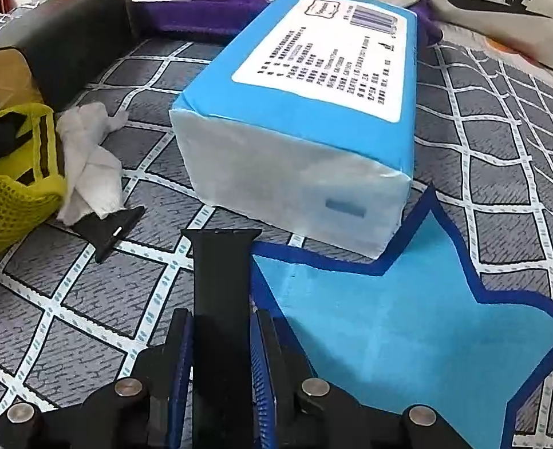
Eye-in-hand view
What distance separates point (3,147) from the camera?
That's 159 mm.

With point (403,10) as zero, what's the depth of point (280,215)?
I'd say -38 mm.

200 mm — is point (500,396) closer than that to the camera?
Yes.

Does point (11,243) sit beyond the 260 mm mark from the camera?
No.

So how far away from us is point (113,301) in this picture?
It's roughly 128 mm from the lens.

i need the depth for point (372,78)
Close to 129 mm.

